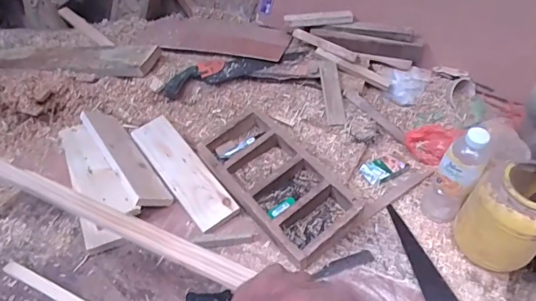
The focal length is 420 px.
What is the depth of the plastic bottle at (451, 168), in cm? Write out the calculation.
Edges: (485, 128), (428, 217)
True size ≈ 21.6 cm
Size in pixels = sqrt((485 - 428)^2 + (217 - 128)^2) = 106 px
Depth = focal length * true size / size in pixels = 420 * 21.6 / 106 = 85.6 cm
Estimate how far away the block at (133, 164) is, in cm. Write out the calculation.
Edges: (90, 111), (158, 206)
True size ≈ 28.8 cm
Size in pixels = sqrt((158 - 90)^2 + (206 - 111)^2) = 117 px
Depth = focal length * true size / size in pixels = 420 * 28.8 / 117 = 103.4 cm
